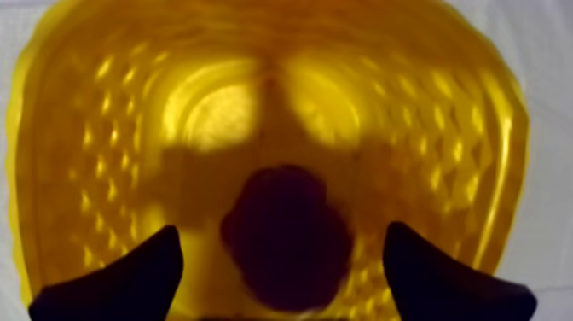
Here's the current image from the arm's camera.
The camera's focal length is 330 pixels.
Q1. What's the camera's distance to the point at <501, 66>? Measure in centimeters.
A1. 19.7 cm

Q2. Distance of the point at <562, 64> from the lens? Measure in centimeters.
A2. 20.3 cm

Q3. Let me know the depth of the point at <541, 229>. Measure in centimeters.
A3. 23.2 cm

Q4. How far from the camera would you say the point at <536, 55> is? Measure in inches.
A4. 7.8 in

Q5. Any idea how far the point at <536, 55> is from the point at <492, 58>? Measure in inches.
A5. 2.0 in

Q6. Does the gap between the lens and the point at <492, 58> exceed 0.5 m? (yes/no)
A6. no

